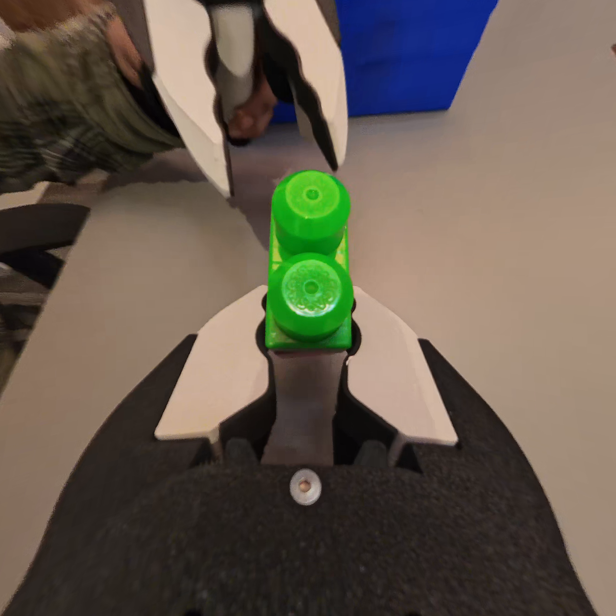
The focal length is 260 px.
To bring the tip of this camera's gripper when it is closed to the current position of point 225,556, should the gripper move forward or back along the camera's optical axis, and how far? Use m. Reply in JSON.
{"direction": "back", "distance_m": 0.103}

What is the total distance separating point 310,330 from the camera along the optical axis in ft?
0.25

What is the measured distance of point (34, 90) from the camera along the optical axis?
0.20 m

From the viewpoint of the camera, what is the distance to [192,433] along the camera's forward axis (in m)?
0.06

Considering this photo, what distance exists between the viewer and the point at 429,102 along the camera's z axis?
27.5 cm

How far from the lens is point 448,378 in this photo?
77 millimetres

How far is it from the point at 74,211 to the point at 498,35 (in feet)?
2.04

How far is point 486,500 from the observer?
0.05 m

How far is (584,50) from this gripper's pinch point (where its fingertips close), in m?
0.44

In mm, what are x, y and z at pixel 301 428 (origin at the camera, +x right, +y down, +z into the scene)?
(-5, 83, 179)

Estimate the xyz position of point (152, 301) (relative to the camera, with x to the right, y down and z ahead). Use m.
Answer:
(-0.142, -0.006, 0.237)

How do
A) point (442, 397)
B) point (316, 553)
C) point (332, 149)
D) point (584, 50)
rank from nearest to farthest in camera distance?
point (316, 553), point (442, 397), point (332, 149), point (584, 50)

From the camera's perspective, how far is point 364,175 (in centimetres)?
26.2

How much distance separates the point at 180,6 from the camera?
0.12 m

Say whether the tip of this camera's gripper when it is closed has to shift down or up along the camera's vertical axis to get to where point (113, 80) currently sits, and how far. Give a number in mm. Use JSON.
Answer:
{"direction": "up", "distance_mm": 166}

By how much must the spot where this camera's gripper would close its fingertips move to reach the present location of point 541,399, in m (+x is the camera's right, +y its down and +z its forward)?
(0.150, 0.068, 0.022)

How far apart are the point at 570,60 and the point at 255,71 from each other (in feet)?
1.20

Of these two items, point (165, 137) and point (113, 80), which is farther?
point (165, 137)

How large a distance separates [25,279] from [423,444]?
1874 mm

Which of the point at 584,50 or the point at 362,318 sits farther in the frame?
the point at 584,50

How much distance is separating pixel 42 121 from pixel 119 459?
308mm

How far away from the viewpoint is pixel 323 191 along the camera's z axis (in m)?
0.08

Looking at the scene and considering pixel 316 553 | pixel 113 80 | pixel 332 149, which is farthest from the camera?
pixel 113 80

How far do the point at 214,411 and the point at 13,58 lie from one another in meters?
0.32

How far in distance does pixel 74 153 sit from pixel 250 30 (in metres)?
0.21

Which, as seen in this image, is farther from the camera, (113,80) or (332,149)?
(113,80)

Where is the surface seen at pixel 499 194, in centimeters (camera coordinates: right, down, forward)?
(17.2, -10.2, 23.2)
